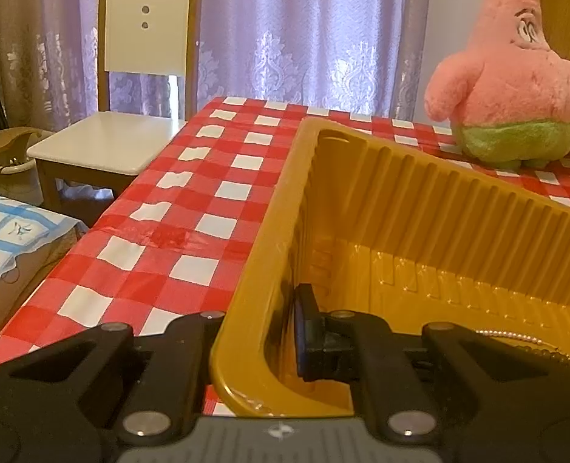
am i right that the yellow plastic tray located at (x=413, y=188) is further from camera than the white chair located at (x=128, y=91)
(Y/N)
N.
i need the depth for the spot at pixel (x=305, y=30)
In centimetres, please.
131.8 centimetres.
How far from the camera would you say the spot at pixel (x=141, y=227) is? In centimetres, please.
33.0 centimetres.
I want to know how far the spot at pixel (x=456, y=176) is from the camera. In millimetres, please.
254 millimetres.
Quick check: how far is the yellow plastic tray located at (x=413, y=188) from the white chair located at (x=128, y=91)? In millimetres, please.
1460 millimetres.
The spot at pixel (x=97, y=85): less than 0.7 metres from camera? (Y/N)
N.
